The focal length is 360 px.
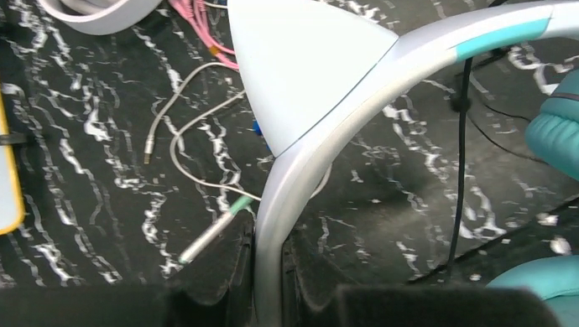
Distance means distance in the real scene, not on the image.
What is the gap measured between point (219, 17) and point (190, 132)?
0.139m

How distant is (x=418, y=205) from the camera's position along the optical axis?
1.330ft

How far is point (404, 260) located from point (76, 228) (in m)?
0.421

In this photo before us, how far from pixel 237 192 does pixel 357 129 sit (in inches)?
13.53

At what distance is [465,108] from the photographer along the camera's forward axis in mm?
389

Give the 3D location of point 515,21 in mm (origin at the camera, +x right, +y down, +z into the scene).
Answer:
(55, -34, 91)

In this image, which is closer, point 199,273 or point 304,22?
point 199,273

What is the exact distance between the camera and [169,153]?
0.443 meters

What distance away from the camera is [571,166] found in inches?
4.58

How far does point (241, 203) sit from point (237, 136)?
8.0cm

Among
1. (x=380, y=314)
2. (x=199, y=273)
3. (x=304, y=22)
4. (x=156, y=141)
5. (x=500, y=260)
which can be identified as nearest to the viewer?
(x=380, y=314)

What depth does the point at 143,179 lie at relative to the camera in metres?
0.450

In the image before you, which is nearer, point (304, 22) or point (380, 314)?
point (380, 314)

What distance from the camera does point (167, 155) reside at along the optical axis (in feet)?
1.456

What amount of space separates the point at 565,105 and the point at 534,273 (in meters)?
0.088

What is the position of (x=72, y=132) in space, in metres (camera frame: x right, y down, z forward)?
(-0.284, -0.040, 0.461)

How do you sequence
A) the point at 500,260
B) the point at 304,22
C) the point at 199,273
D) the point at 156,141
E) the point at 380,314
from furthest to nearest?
the point at 156,141
the point at 500,260
the point at 304,22
the point at 199,273
the point at 380,314

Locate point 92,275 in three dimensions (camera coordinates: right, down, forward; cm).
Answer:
(-26.6, 15.1, 47.1)

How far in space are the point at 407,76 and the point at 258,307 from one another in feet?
0.257

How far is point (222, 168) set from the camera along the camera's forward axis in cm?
43.5

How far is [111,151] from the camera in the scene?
0.454 metres

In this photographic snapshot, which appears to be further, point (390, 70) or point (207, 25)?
point (207, 25)

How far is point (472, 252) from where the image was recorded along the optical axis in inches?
15.78
